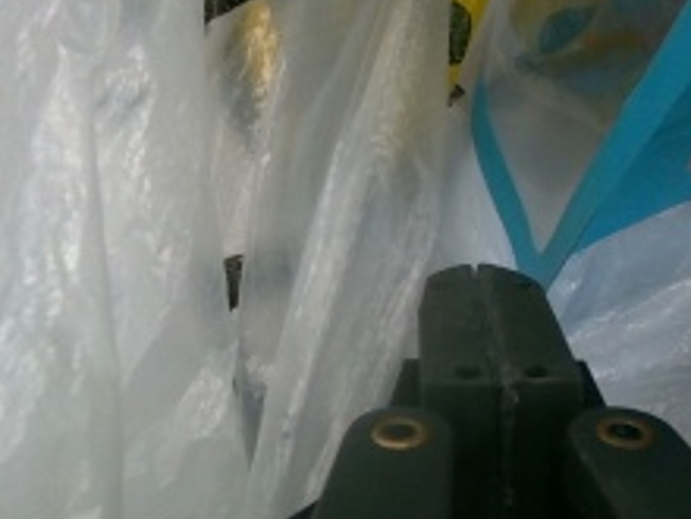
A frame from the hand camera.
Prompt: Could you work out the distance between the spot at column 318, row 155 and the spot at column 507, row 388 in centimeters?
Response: 6.0 cm

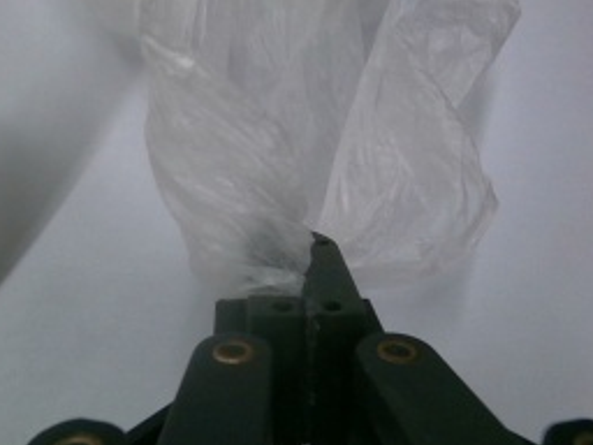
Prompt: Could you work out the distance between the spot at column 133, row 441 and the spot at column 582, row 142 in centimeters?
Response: 16.8 cm

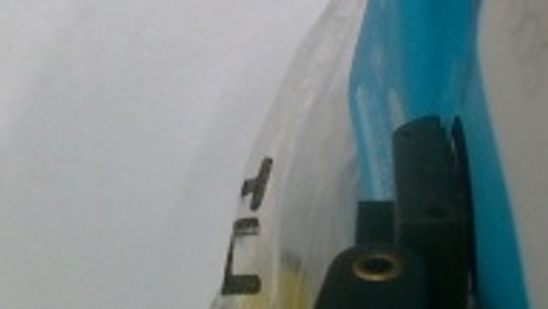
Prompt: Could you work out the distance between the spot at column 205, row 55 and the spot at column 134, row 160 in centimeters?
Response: 7.0 cm

